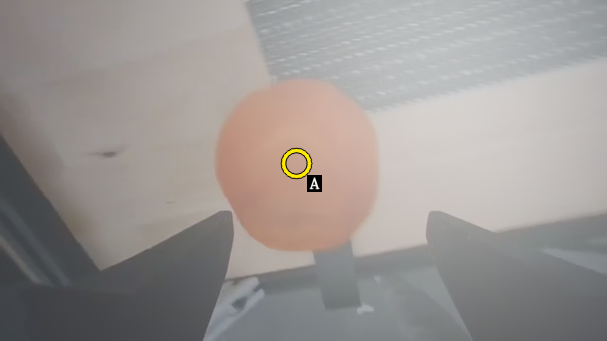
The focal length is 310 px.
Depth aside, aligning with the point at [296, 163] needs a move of 1.3 cm to the left and 2.2 cm up.
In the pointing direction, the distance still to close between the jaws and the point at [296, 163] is 0.6 cm.
